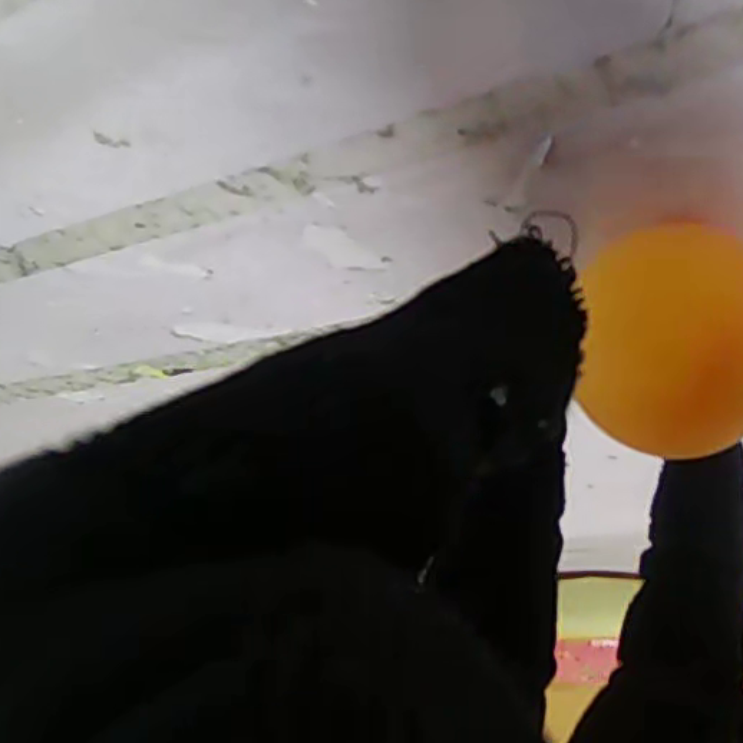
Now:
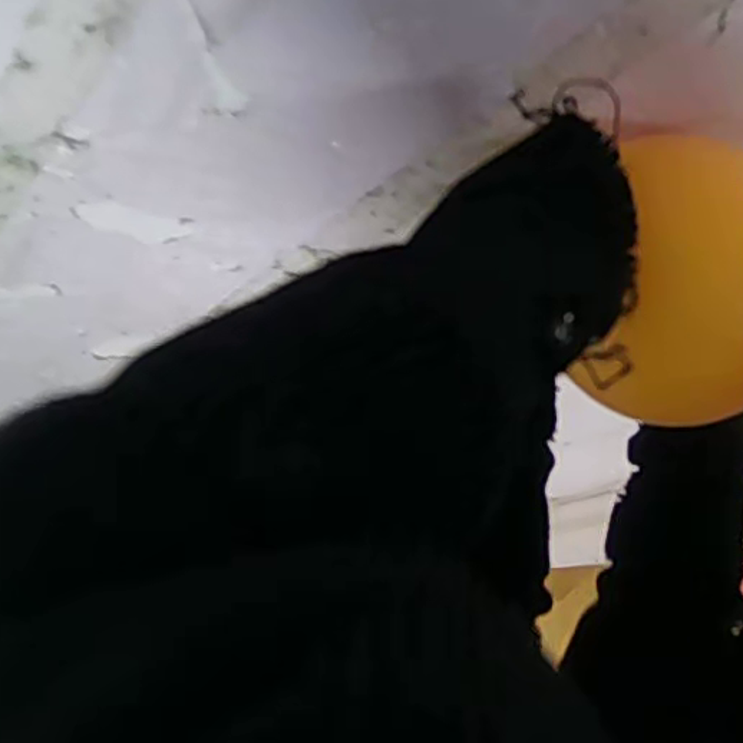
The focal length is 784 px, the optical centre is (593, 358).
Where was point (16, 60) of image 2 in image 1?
[379, 129]
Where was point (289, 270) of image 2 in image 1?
hidden
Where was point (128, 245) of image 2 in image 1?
[314, 262]
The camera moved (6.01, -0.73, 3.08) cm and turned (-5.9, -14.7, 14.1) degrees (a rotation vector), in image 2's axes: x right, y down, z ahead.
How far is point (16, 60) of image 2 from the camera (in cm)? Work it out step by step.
Same point in image 1: (379, 129)
Lens distortion: small
With the camera's turn undone = (379, 129) rotated by (5.9, 14.7, -14.1) degrees = (522, 86)
Parallax in x = 522 - 16 = 506 px
Pixels from centre = 522 - 593 = -71 px
Depth = (focal length * move right - pixels from centre * move ahead) / parallax = (784 * 6.01 - (-71) * 3.08) / 506 = (4711.84 - (-218.68)) / 506 = 4930.52 / 506 = 9.7 cm
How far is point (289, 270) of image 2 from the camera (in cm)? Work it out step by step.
Same point in image 1: hidden, so can't triangulate
Estimated depth: about 14.2 cm
